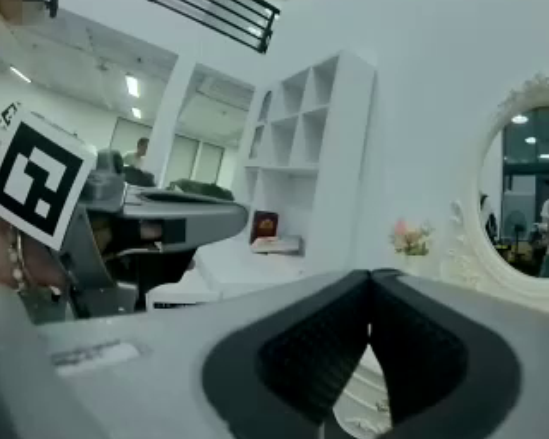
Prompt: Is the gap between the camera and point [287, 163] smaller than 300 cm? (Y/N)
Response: Y

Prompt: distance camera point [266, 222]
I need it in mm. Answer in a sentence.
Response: Relative to the camera, point [266, 222] sits at a depth of 1790 mm.

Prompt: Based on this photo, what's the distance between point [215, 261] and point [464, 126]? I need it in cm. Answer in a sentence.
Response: The distance from point [215, 261] to point [464, 126] is 124.6 cm.

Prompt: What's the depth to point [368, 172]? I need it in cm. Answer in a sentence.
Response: From the lens, point [368, 172] is about 120.8 cm away.

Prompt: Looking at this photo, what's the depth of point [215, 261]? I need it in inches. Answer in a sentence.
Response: From the viewpoint of this photo, point [215, 261] is 51.8 in away.

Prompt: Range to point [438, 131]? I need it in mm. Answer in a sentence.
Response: Seen from the camera, point [438, 131] lies at a depth of 857 mm.

